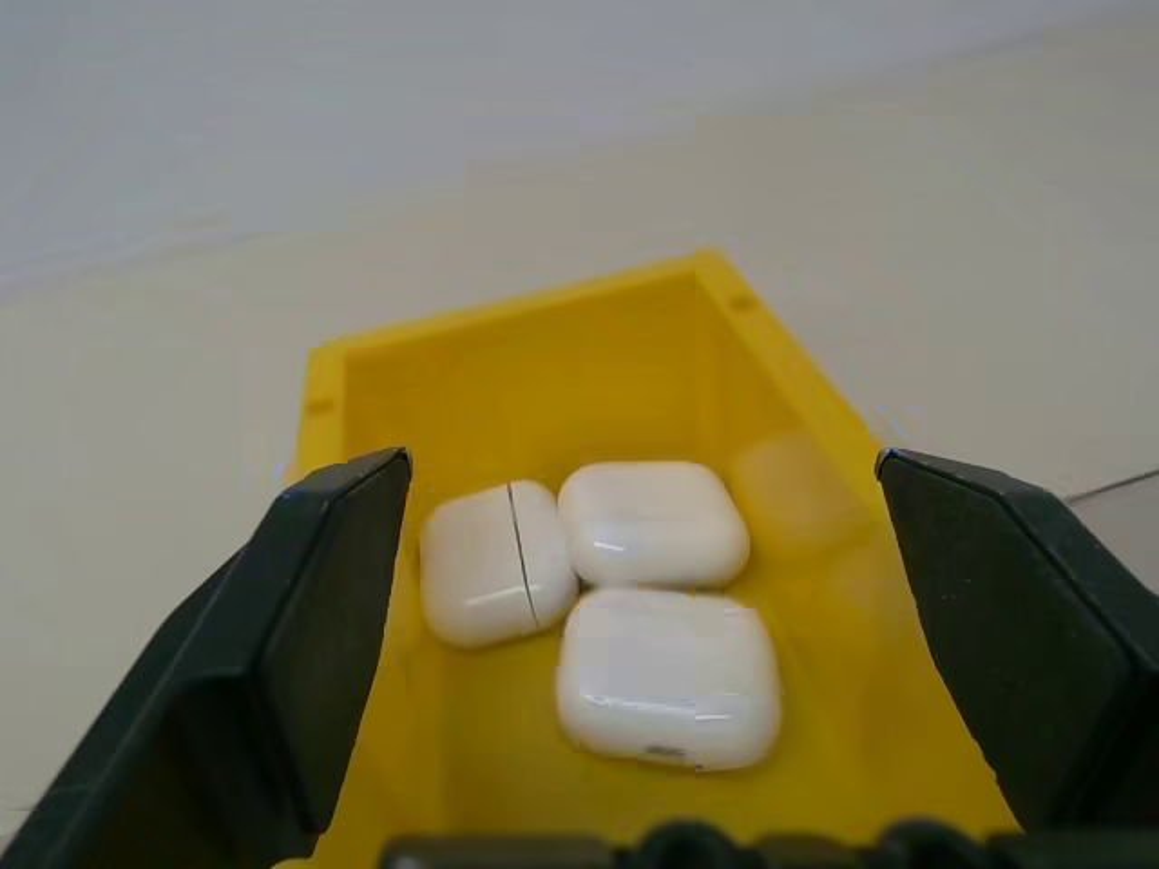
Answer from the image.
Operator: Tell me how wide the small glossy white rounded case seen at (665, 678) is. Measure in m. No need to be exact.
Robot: 0.05 meters
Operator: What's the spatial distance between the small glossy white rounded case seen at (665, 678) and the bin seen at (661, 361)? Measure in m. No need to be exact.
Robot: 0.09 meters
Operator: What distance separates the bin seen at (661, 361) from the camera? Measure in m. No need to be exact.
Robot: 0.21 meters
